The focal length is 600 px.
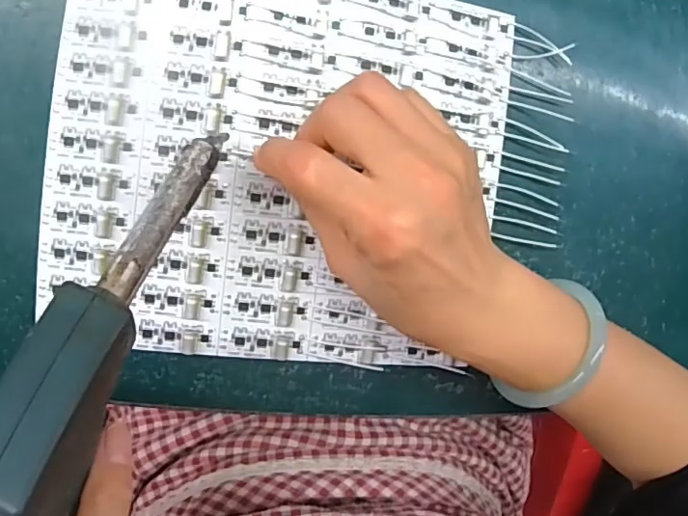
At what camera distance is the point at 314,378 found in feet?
1.017

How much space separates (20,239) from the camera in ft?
0.842

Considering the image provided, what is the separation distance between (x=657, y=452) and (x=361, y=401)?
174mm

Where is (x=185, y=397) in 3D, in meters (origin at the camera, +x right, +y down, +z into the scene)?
(-0.081, 0.073, 0.294)

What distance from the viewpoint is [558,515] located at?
67.0 centimetres

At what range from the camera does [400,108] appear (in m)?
0.234

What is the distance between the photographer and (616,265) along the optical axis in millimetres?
348

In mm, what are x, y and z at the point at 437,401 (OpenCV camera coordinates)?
(54, 82, 331)

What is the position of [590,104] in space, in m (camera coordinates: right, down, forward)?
(0.148, -0.090, 0.324)

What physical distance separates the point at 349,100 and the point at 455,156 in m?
0.048

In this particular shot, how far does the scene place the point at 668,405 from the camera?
0.285 m

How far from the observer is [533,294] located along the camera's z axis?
271 mm

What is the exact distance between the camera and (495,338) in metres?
0.261

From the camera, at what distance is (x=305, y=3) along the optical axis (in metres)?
0.273
